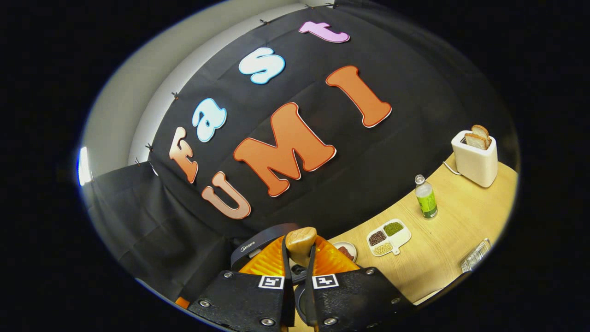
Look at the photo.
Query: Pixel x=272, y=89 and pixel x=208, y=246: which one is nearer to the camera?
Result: pixel x=272, y=89
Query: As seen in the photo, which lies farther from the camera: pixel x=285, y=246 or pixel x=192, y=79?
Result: pixel x=192, y=79
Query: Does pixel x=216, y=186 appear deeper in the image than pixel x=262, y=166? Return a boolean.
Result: true
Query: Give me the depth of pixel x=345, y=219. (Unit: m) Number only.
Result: 0.69
